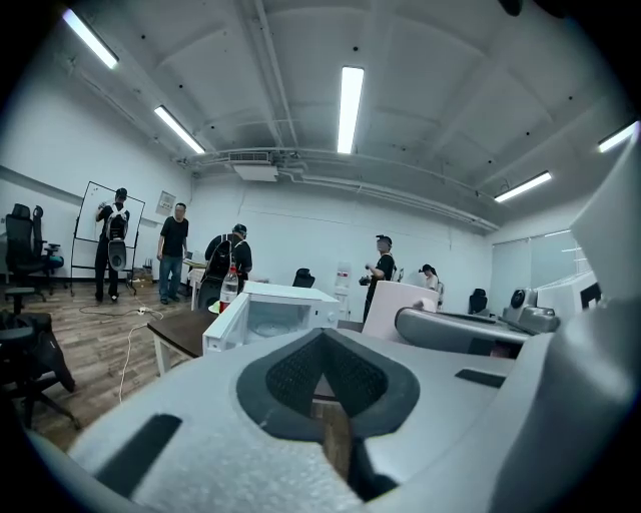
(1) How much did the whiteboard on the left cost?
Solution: The price of the whiteboard cannot be determined from the photo.
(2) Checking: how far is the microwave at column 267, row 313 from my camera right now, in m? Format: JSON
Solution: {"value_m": 0.79}
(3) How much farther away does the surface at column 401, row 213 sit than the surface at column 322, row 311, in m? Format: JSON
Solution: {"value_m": 2.39}
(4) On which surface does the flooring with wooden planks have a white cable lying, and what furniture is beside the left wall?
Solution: The white cable lies on the wood-look floor, and black office chairs stand beside the left wall.
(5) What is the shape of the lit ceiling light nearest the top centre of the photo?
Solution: A long, narrow rectangle.
